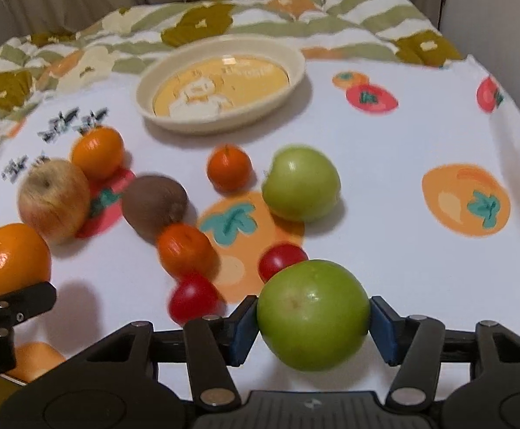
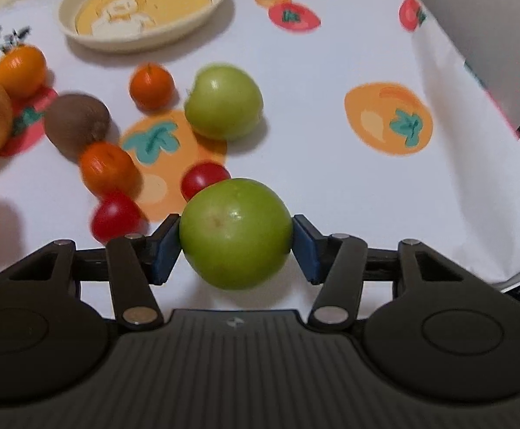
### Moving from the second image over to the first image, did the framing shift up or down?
up

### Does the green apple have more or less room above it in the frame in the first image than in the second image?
more

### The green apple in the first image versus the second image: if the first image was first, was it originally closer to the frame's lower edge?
yes

